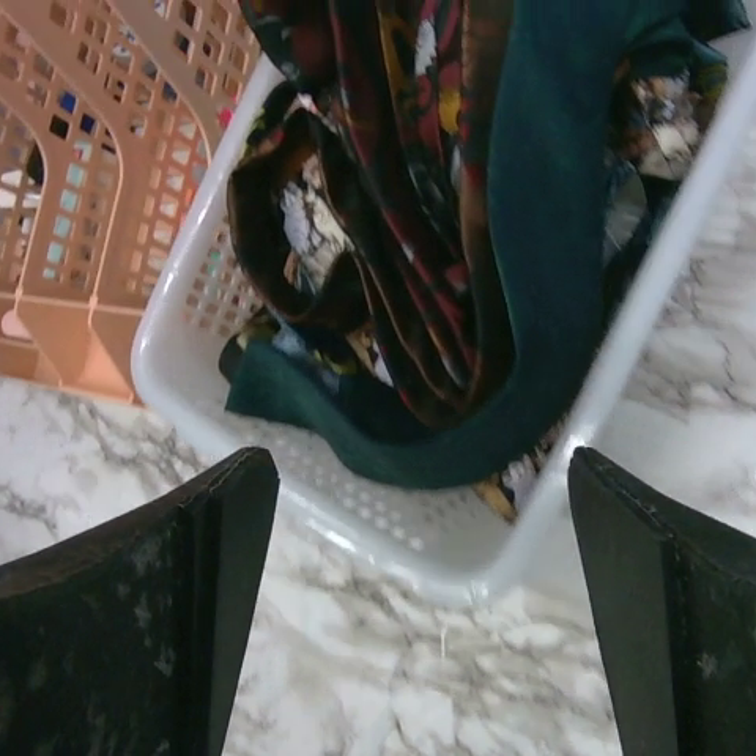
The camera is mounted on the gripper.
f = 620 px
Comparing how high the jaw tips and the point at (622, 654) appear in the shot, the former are higher.
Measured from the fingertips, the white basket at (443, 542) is 15.7 cm away.
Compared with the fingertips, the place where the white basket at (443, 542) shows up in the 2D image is lower.
